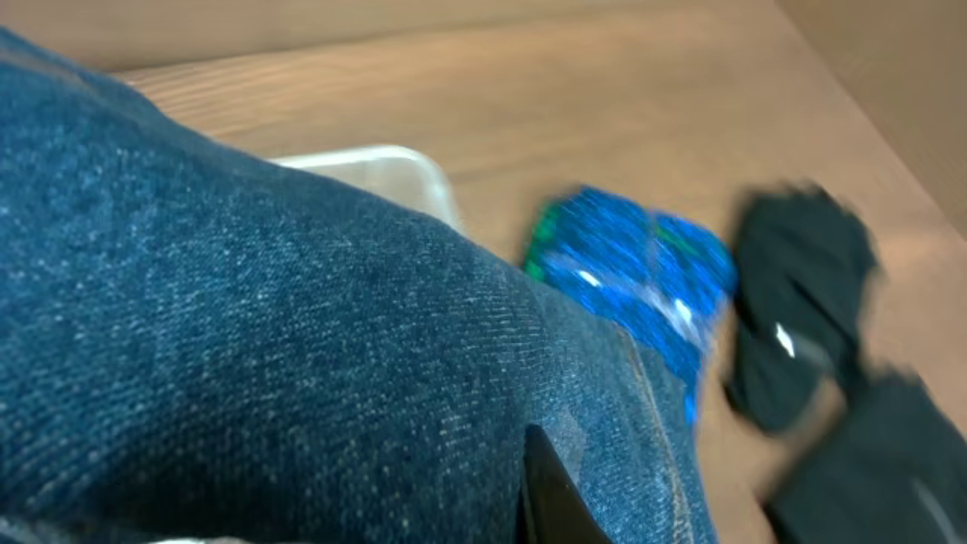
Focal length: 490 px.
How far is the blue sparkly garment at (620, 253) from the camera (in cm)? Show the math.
Physical size ≈ 16.0 cm
Opposite edges: (562, 200), (712, 338)
Size in the image = √((712 - 562)² + (338 - 200)²) = 204 px
Depth = focal length × physical size / size in the image = 490 × 16.0 / 204 = 38.4 cm
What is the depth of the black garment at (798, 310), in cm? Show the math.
Physical size ≈ 11.5 cm
Opposite edges: (737, 306), (859, 314)
Size in the image = √((859 - 737)² + (314 - 306)²) = 122 px
Depth = focal length × physical size / size in the image = 490 × 11.5 / 122 = 46.2 cm
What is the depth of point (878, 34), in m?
0.617
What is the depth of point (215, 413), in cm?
7.3
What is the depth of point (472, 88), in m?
0.473
